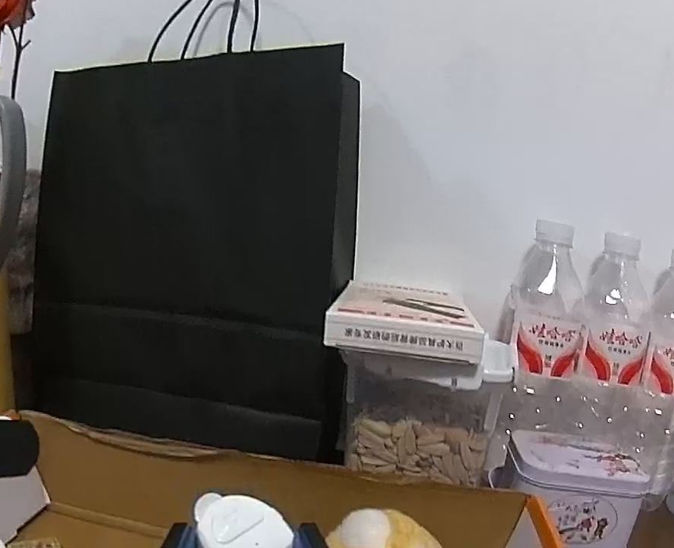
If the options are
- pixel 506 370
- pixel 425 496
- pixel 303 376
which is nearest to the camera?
pixel 425 496

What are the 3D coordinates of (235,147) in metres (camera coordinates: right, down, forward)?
(-0.069, -0.092, 0.397)

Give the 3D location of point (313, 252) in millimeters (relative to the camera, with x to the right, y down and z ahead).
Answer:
(-16, -14, 384)

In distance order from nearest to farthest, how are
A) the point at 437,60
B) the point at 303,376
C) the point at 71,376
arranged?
the point at 303,376, the point at 71,376, the point at 437,60

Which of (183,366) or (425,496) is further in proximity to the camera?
(183,366)

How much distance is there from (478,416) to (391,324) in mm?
97

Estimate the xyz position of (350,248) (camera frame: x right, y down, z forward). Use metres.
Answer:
(0.011, -0.021, 0.464)

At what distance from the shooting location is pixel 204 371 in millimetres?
409

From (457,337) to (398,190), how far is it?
7.64 inches

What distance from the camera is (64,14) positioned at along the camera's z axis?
0.523 metres

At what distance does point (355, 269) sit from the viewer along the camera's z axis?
50.5 cm

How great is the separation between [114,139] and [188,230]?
101mm

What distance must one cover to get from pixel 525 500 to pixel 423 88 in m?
0.347

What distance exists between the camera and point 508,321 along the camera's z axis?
46.3 centimetres

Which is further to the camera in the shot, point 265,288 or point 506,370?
point 265,288

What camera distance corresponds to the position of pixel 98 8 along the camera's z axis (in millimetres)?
518

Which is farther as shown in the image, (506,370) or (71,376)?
(71,376)

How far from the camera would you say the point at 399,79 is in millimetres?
485

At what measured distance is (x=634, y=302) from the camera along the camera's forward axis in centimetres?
43.7

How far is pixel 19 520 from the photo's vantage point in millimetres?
292

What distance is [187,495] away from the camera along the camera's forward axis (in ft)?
1.017

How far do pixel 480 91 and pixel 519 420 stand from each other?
278 millimetres

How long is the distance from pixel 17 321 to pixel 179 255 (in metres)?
0.161
